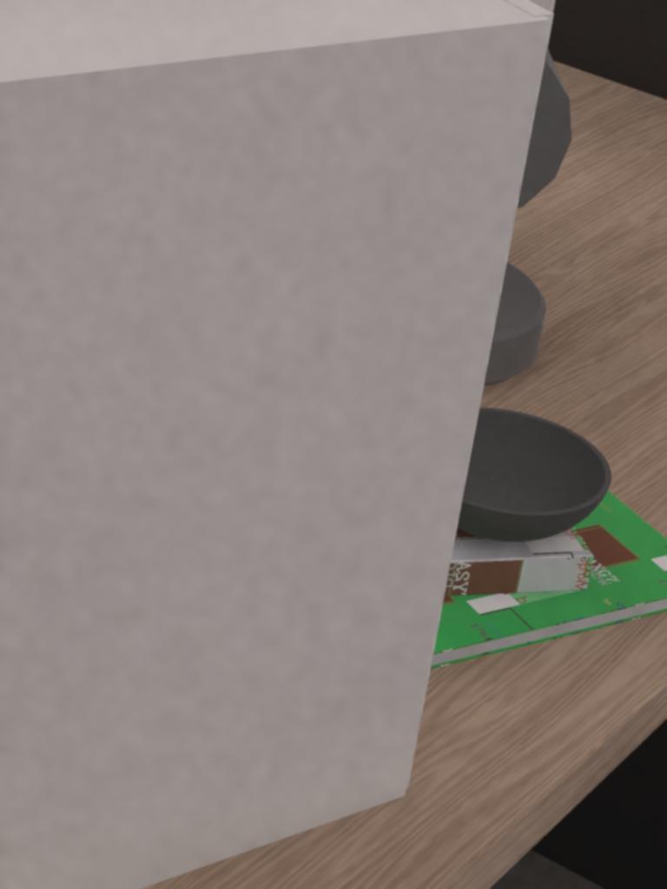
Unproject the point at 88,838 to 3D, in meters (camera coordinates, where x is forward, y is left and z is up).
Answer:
(0.866, 0.093, -0.150)

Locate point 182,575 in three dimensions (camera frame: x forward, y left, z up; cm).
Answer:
(82.9, 5.5, -4.8)

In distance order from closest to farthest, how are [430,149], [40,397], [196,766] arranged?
[40,397], [430,149], [196,766]

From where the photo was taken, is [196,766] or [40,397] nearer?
[40,397]

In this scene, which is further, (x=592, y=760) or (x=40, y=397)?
(x=592, y=760)

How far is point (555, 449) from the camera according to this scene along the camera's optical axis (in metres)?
1.152

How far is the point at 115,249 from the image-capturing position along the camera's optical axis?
2.422 feet

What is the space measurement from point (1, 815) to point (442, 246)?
263 millimetres

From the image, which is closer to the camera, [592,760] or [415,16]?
[415,16]

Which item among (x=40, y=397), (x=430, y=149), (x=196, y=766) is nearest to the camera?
(x=40, y=397)

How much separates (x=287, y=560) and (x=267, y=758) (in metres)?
0.095

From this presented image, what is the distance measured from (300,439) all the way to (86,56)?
18.2 cm

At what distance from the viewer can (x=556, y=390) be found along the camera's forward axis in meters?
1.324

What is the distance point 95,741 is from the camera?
0.843 metres

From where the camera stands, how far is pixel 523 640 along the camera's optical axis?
42.72 inches

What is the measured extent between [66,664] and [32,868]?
0.302 feet

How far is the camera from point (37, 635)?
0.800 m

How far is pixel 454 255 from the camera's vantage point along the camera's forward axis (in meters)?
0.833

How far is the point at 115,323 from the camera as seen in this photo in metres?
0.753

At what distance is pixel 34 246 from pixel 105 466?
0.095 meters

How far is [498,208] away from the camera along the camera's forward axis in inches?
32.86

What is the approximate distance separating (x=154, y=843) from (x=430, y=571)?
153 millimetres

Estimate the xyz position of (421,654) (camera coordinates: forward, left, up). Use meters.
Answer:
(0.933, -0.036, -0.086)
